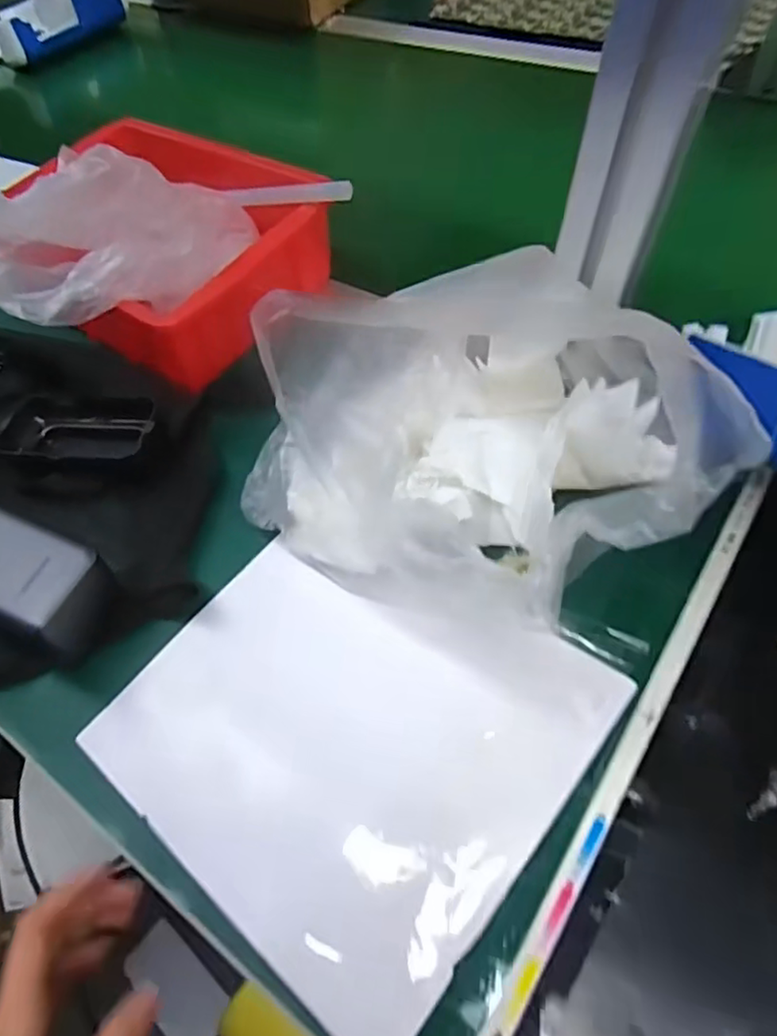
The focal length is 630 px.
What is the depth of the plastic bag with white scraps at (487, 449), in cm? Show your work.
Edge pixels: (260, 452), (771, 449)
Actual span ≈ 26.4 cm
Span in pixels = √((771 − 260)² + (452 − 449)²) = 511 px
Distance = focal length × actual span / span in pixels = 630 × 26.4 / 511 = 32.5 cm
